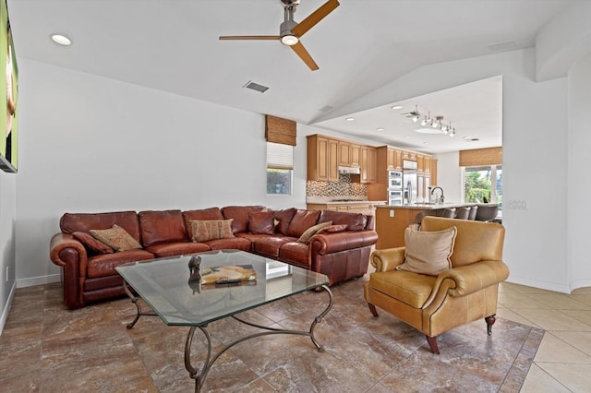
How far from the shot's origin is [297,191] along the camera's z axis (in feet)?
21.1

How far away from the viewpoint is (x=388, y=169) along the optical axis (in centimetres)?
782

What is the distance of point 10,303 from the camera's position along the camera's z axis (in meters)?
2.88

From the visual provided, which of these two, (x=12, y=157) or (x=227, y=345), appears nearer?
(x=227, y=345)

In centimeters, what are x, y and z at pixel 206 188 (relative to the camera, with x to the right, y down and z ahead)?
(-156, -14, 505)

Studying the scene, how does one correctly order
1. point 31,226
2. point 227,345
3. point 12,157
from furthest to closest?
point 31,226
point 12,157
point 227,345

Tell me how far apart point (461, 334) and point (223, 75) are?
4.31m

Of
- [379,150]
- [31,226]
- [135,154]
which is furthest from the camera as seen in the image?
[379,150]

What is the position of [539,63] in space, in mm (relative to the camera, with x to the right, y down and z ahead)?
(2834, -1548, 3346)

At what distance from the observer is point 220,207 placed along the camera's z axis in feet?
17.2

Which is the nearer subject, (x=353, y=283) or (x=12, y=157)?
(x=12, y=157)

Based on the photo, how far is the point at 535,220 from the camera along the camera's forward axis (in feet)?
11.9

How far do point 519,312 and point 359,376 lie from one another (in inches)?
81.0

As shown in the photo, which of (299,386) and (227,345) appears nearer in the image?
(299,386)

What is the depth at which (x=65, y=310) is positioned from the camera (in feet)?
9.30

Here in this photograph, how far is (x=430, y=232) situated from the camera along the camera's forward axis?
102 inches

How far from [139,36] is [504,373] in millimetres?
4627

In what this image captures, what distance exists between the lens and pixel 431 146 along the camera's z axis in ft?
28.7

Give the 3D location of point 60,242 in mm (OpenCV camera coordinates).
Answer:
(-2326, 452, 2854)

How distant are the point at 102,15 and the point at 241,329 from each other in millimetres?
3481

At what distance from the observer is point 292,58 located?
4152 millimetres

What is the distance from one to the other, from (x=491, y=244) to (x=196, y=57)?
402 cm

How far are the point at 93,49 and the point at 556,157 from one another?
225 inches
